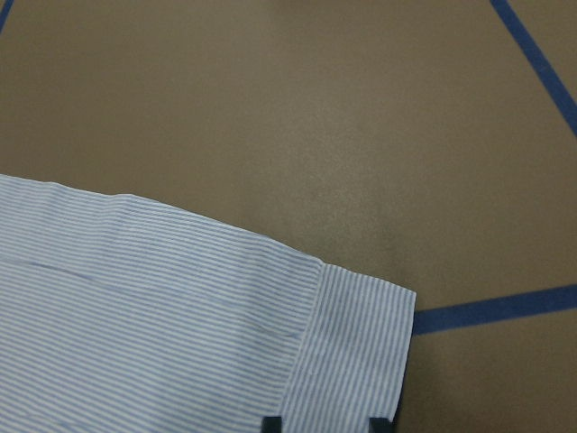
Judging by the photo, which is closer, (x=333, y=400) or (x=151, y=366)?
(x=333, y=400)

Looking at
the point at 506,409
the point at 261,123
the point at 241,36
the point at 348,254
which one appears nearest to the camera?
the point at 506,409

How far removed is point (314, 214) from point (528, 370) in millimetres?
116

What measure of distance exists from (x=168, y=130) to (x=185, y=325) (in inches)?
5.15

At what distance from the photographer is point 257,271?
0.207 m

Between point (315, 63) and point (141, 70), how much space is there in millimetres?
129

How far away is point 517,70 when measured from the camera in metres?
0.242

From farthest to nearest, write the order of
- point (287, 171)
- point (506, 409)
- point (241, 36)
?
point (241, 36), point (287, 171), point (506, 409)

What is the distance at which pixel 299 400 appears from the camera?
174mm

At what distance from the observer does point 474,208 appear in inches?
8.03

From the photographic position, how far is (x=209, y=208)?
0.764 ft

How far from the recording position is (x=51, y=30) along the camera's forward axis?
14.04 inches

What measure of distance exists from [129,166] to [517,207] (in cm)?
22.0

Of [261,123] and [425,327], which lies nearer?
[425,327]

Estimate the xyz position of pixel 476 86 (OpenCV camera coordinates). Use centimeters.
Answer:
(10.9, -7.5, 24.2)

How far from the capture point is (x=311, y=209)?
0.220m

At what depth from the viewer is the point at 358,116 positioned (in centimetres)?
24.6

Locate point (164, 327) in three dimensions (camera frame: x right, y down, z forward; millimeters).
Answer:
(-61, 54, 202)

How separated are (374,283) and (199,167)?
0.124 meters

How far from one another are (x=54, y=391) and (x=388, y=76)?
24.9cm

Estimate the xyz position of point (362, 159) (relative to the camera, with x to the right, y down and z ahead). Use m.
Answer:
(0.041, -0.031, 0.231)

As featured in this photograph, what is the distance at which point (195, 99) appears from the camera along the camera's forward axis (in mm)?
280
